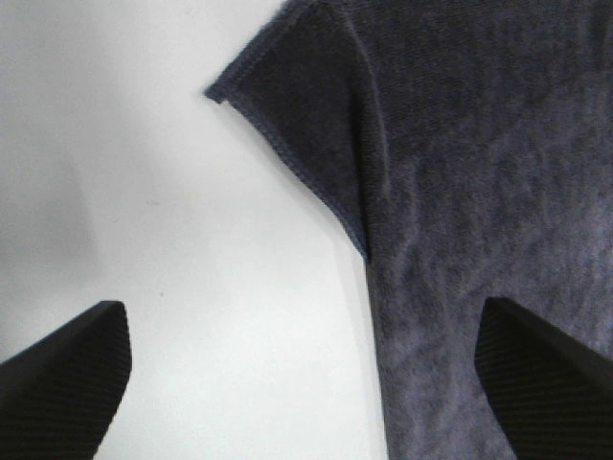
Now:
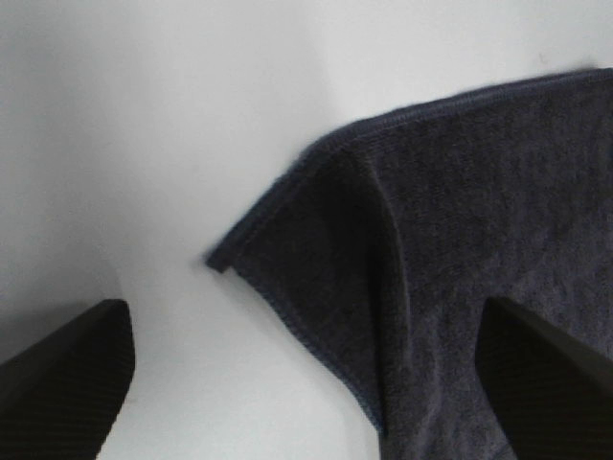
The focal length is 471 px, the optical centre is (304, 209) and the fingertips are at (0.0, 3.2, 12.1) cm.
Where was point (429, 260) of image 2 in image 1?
[406, 114]
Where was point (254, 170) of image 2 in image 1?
[241, 16]
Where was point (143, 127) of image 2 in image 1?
out of view
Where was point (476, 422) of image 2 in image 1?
[452, 262]
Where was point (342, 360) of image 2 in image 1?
[329, 191]
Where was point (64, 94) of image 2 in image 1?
out of view
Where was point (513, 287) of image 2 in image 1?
[488, 147]
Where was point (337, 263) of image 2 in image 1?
[321, 108]
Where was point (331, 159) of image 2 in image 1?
[309, 9]
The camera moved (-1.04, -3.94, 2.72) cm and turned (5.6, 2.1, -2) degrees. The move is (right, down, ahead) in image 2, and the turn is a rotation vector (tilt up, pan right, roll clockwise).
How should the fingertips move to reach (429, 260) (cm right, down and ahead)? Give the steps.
In image 1: (406, 114)
Lens distortion: small
Corrected for the turn = (406, 114) rotated by (-5.6, -2.1, 2) degrees = (389, 165)
Disparity in y = 165 − 260 = -95 px
Pixels from centre = 165 − 209 = -44 px
Depth = (focal length × move down − pixels from centre × move ahead) ÷ disparity = (471 × (-3.94) − (-44) × 2.72) ÷ (-95) = (-1855.74 − (-119.68)) ÷ (-95) = -1736.06 ÷ (-95) = 18.3 cm
Right of the camera = (x − centre x) × depth ÷ focal length = (429 − 304) × 18.3 ÷ 471 = 4.9 cm
Down from the camera = (y − centre y) × depth ÷ focal length = (260 − 209) × 18.3 ÷ 471 = 2.0 cm
Offset = (right, down, depth) − fingertips = (4.9, 2.0, 18.3) − (0.0, 3.2, 12.1) = (4.9, -1.2, 6.2) cm
Between the fingers? no
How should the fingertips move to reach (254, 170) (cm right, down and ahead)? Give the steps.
In image 1: (241, 16)
Lens distortion: small
Corrected for the turn = (241, 16) rotated by (-5.6, -2.1, 2) degrees = (232, 65)
Disparity in y = 65 − 170 = -105 px
Pixels from centre = 65 − 209 = -144 px
Depth = (focal length × move down − pixels from centre × move ahead) ÷ disparity = (471 × (-3.94) − (-144) × 2.72) ÷ (-105) = (-1855.74 − (-391.68)) ÷ (-105) = -1464.06 ÷ (-105) = 13.9 cm
Right of the camera = (x − centre x) × depth ÷ focal length = (254 − 304) × 13.9 ÷ 471 = -1.5 cm
Down from the camera = (y − centre y) × depth ÷ focal length = (170 − 209) × 13.9 ÷ 471 = -1.2 cm
Offset = (right, down, depth) − fingertips = (-1.5, -1.2, 13.9) − (0.0, 3.2, 12.1) = (-1.5, -4.4, 1.8) cm
Between the fingers? no
